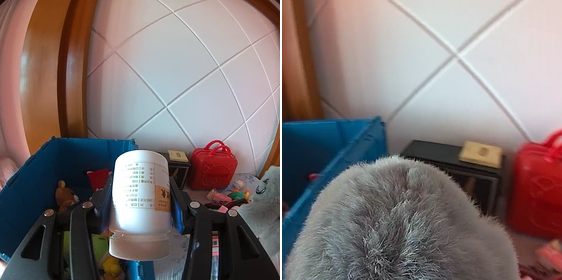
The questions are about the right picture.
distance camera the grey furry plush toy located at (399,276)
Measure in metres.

I'd estimate 0.058 m.

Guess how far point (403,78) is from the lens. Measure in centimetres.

74.8 cm or so.

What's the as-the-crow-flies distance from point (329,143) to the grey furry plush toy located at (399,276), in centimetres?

~66.8 cm

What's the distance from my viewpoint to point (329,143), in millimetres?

678 mm or so.

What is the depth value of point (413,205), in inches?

The depth is 2.9 in.

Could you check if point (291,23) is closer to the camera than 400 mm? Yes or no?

No

